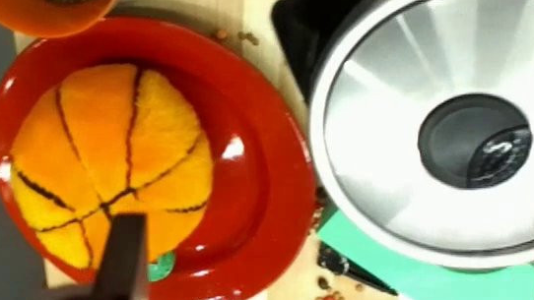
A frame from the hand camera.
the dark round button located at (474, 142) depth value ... 25 cm
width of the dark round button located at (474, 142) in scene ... 4 cm
